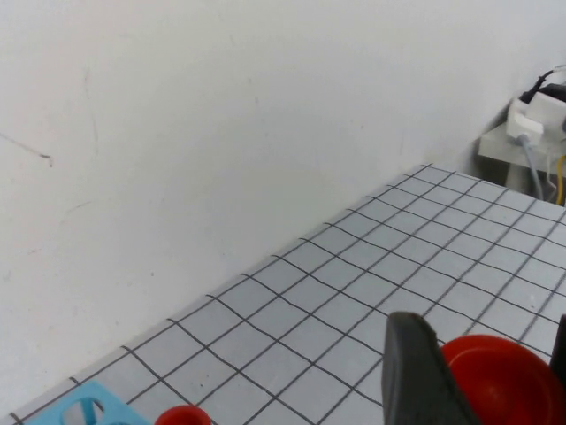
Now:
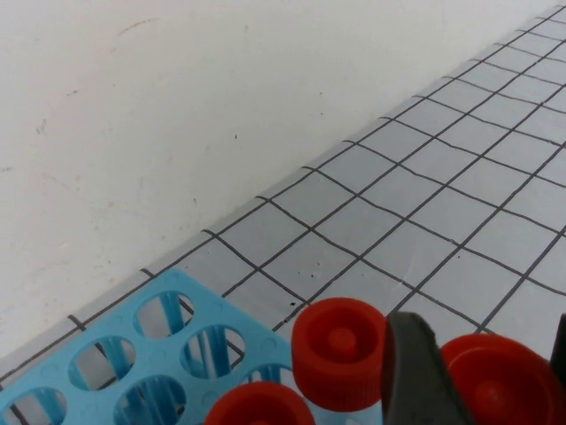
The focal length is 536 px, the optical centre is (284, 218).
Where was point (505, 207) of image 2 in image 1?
[349, 334]
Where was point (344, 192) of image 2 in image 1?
[235, 317]
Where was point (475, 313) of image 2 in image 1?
[312, 416]
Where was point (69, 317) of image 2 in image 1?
[11, 414]
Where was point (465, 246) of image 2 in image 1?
[316, 364]
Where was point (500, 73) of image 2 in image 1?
[368, 222]
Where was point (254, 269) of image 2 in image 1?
[158, 379]
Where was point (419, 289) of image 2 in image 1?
[278, 397]
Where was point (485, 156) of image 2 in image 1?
[343, 291]
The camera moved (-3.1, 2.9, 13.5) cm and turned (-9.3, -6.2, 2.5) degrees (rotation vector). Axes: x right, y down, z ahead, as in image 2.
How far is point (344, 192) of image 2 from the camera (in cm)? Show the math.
In image 1: (235, 317)
Lens distortion: small
With the camera's turn undone = (235, 317) rotated by (9.3, 6.2, -2.5) degrees = (296, 229)
Disparity in x = 296 - 344 = -48 px
Pixels from centre = 296 - 284 = 12 px
Depth = (focal length * move right - pixels from centre * move ahead) / disparity = (536 * (-3.1) - 12 * 13.5) / (-48) = (-1661.6 - 162) / (-48) = -1823.6 / (-48) = 38.0 cm
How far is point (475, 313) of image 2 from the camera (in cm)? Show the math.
In image 1: (312, 416)
Lens distortion: small
With the camera's turn undone = (312, 416) rotated by (9.3, 6.2, -2.5) degrees = (375, 321)
Disparity in x = 375 - 475 = -100 px
Pixels from centre = 375 - 284 = 91 px
Depth = (focal length * move right - pixels from centre * move ahead) / disparity = (536 * (-3.1) - 91 * 13.5) / (-100) = (-1661.6 - 1228.5) / (-100) = -2890.1 / (-100) = 28.9 cm
